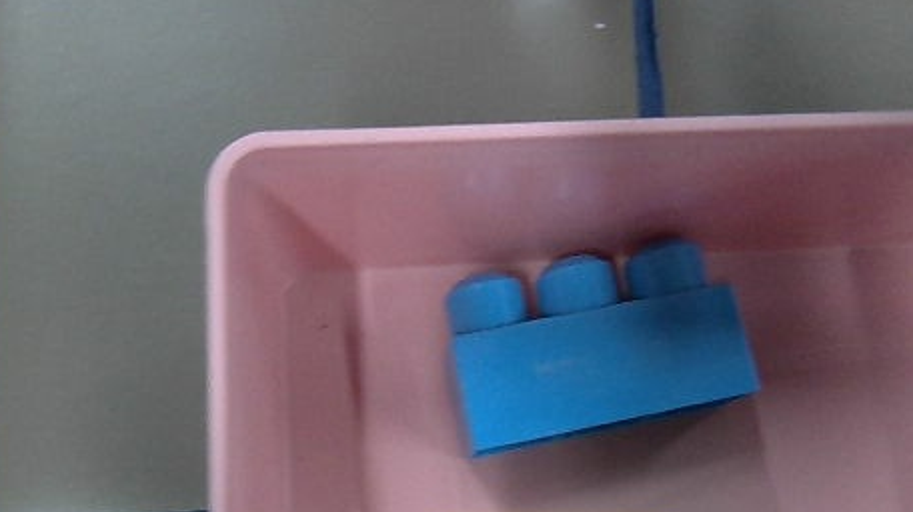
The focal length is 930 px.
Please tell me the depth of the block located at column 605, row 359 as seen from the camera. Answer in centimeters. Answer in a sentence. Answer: Seen from the camera, the block located at column 605, row 359 lies at a depth of 30.0 centimetres.
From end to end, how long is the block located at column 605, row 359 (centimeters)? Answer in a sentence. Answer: Based on the photo, the length of the block located at column 605, row 359 is estimated at 9.5 centimetres.
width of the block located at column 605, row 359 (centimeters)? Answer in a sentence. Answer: The width of the block located at column 605, row 359 is 5.8 centimetres.
